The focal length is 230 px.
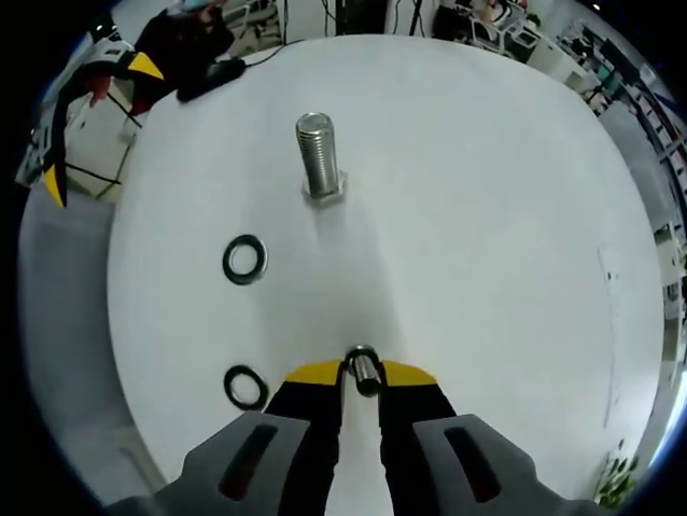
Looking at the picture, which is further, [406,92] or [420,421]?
[406,92]

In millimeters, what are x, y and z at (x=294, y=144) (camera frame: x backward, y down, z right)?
(-173, -95, -42)

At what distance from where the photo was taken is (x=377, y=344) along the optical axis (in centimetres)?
13.2

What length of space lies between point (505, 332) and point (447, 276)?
0.064 metres

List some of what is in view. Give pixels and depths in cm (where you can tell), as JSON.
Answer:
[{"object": "tabletop", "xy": [494, 215], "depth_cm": 15.3}, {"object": "small bolt", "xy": [365, 367]}, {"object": "large bolt", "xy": [320, 150], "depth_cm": 10.7}]

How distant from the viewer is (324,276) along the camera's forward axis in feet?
0.472

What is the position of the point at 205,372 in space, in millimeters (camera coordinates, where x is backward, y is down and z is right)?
(-128, 81, -100)

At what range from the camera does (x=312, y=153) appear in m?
0.110

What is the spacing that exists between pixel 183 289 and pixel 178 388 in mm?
81

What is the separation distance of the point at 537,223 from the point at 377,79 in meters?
0.227

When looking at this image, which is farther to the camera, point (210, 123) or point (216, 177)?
point (210, 123)

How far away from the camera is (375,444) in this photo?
0.113 metres

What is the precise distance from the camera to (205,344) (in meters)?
0.133

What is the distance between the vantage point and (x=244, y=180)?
0.165 metres

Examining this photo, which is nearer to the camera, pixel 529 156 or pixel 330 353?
pixel 330 353

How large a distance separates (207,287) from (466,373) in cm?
19.1

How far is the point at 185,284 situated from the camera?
0.474ft

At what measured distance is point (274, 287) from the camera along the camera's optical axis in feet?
0.468
